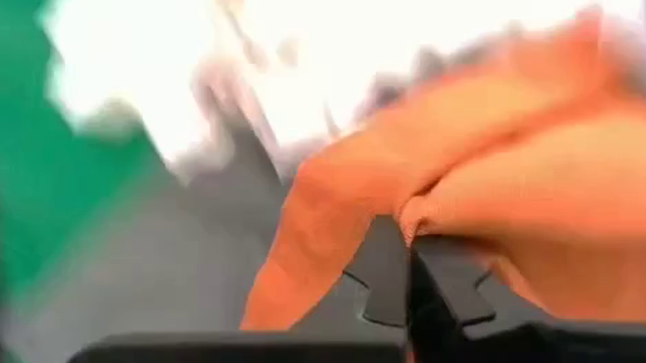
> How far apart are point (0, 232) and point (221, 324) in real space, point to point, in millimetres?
254 millimetres
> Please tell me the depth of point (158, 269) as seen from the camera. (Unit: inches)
13.7 inches
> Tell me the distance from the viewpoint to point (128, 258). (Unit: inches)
14.4 inches
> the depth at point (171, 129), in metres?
0.354 metres
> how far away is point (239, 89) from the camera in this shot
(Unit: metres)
0.306 metres
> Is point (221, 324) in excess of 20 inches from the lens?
no
